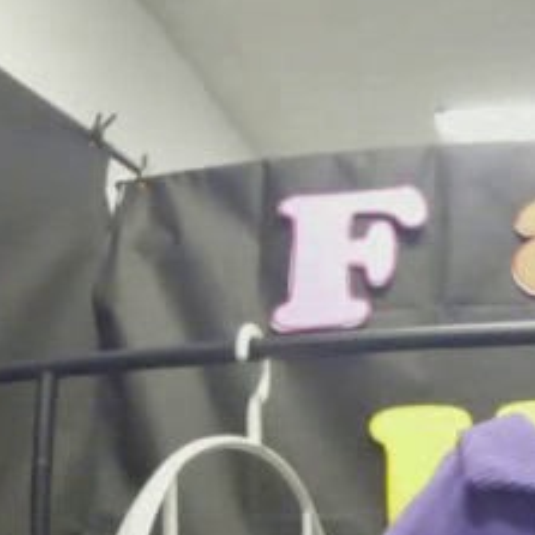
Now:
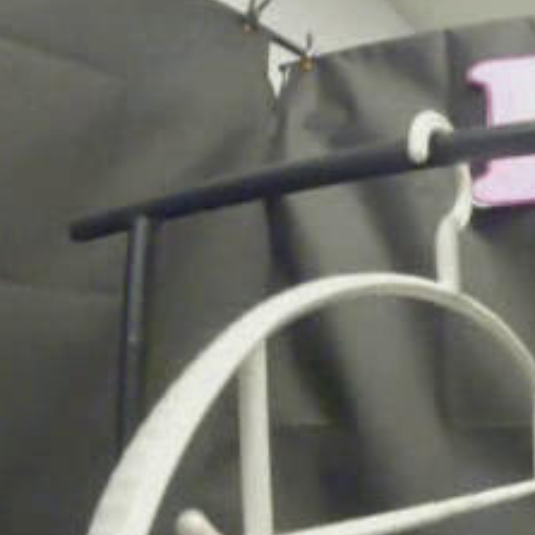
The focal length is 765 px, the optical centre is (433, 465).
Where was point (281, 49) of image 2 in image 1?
[120, 165]
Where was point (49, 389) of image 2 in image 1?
out of view
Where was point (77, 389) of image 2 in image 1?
out of view
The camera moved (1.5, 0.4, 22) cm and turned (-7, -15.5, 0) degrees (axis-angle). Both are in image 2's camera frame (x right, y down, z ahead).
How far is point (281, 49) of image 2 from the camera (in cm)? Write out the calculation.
Match in image 1: (120, 165)
Lens distortion: too large to triangulate
Estimated depth ≈ 129.4 cm
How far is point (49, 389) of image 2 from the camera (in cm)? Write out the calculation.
Match in image 1: out of view, so can't triangulate
Estimated depth ≈ 87.0 cm
